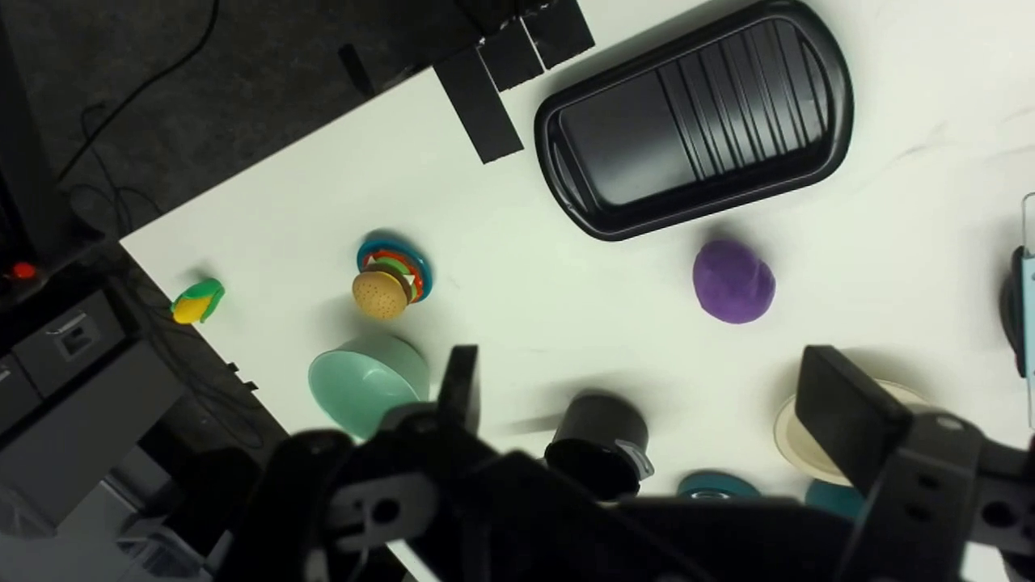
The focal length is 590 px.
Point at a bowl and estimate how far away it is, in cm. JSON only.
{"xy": [368, 377], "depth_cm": 83.4}
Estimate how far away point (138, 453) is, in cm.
241.7
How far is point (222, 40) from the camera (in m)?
1.617
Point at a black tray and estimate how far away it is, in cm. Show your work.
Pixel: (706, 128)
Endpoints: (555, 196), (845, 66)
Span in pixels = √((845 - 555)² + (196 - 66)²) = 318 px
Actual span ≈ 26.1 cm
Distance = focal length · actual span / span in pixels = 590 · 26.1 / 318 = 48.4 cm
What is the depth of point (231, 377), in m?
2.279
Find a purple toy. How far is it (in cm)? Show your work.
Pixel: (734, 284)
Endpoints: (695, 263), (771, 302)
Span in pixels = √((771 - 695)² + (302 - 263)²) = 85 px
Actual span ≈ 7.7 cm
Distance = focal length · actual span / span in pixels = 590 · 7.7 / 85 = 53.4 cm
